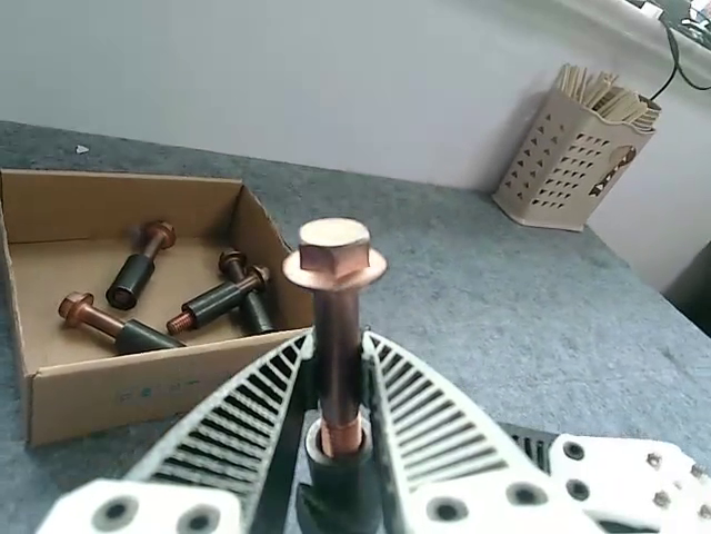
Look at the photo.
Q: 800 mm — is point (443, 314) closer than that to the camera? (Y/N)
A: Y
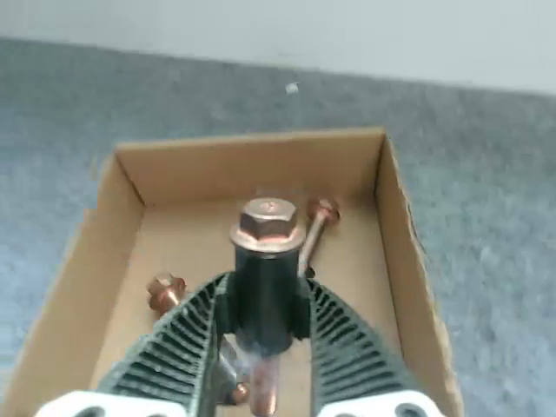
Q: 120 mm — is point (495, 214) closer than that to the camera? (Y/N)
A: N
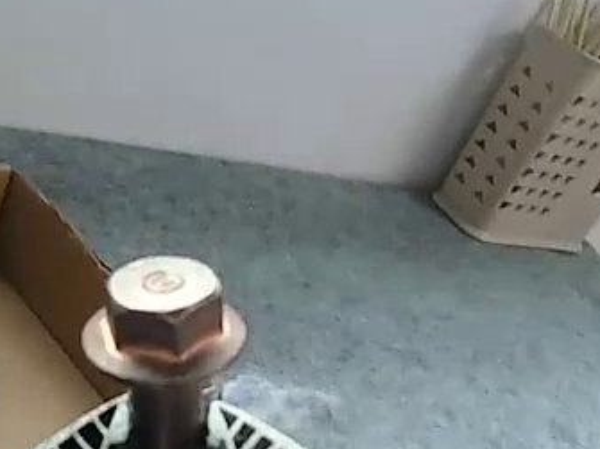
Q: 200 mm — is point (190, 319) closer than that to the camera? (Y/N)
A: Y
